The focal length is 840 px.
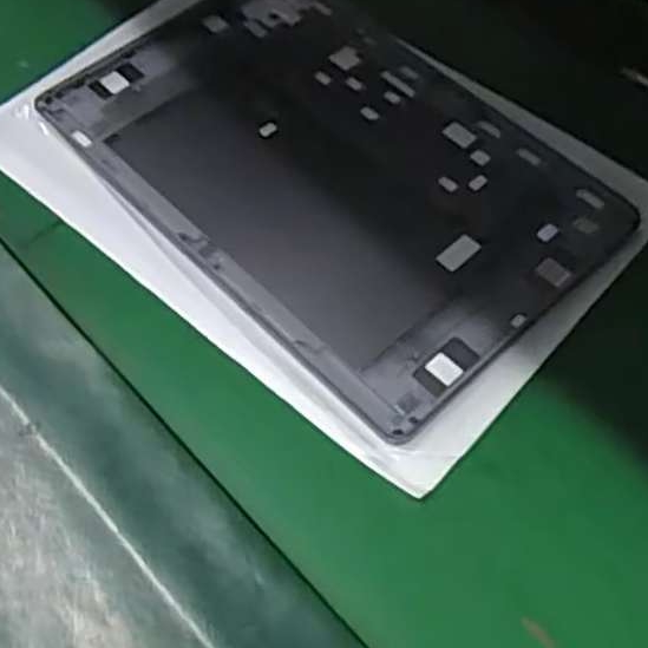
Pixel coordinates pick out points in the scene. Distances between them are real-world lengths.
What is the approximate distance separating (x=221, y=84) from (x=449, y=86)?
128 mm

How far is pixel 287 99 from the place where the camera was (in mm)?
474

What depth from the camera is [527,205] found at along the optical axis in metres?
0.41

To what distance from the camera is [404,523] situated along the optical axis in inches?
12.61

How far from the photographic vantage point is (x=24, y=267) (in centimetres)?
40.1

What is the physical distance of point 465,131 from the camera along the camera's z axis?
447 millimetres

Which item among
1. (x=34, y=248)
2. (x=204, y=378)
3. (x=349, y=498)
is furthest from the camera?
(x=34, y=248)

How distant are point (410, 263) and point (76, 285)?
15.9 centimetres

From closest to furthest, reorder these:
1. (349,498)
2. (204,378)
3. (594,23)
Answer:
(349,498) → (204,378) → (594,23)

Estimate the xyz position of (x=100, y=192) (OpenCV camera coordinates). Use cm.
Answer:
(-11.4, -6.7, 43.1)

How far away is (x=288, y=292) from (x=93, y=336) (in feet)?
0.30

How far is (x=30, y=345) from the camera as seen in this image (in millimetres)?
372

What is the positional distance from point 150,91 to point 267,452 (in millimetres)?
236

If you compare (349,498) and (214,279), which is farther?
(214,279)

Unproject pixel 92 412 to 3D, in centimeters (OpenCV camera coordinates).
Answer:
(-9.7, 3.7, 34.9)

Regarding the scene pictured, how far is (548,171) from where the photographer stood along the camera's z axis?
0.43 metres

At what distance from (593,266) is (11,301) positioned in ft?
0.88

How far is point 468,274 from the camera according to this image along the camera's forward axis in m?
0.39

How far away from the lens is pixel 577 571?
30.7 centimetres

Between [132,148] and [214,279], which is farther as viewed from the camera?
[132,148]

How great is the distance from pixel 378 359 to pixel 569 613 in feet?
0.41

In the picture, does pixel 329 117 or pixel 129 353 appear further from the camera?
pixel 329 117

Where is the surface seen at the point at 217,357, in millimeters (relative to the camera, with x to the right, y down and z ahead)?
(-47, 15, 373)
